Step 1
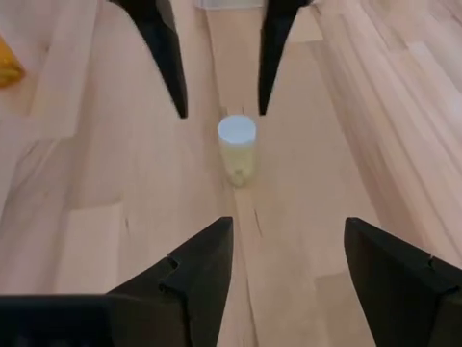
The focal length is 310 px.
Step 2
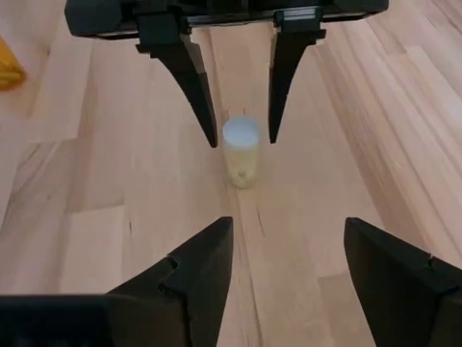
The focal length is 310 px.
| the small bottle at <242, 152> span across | 2.7 cm |
